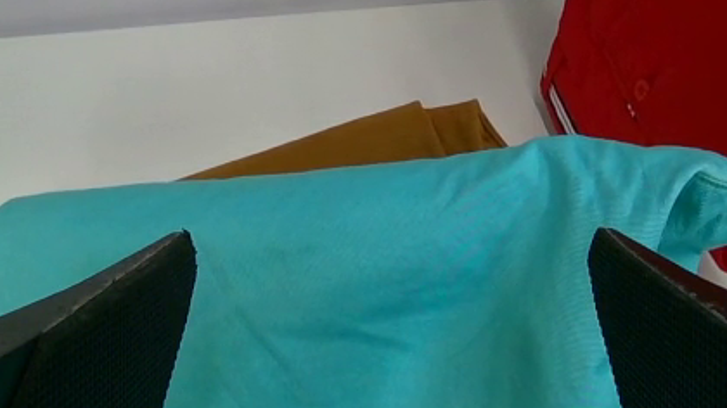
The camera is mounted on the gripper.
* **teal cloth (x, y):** (357, 334)
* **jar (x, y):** no jar visible
